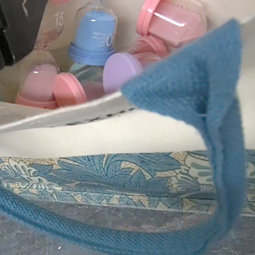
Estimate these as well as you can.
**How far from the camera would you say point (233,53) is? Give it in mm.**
93 mm

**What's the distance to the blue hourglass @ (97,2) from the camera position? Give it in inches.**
11.1 in

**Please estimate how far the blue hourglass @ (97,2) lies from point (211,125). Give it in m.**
0.207 m

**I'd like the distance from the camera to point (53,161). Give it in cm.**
25.8 cm

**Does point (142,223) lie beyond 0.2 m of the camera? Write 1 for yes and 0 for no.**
1

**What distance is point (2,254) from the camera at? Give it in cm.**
31.8 cm

